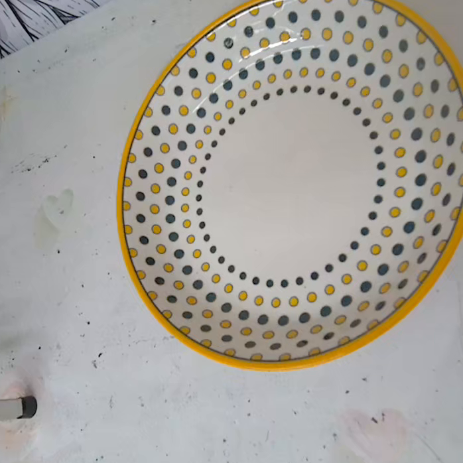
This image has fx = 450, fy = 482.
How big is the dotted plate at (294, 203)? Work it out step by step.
True size ≈ 20.2 cm
Edges: (187, 343), (409, 10)
Size in pixels = √((409 − 187)² + (343 − 10)²) = 400 px
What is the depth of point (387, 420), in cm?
25.2
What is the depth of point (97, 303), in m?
0.348
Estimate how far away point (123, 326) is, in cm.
33.4
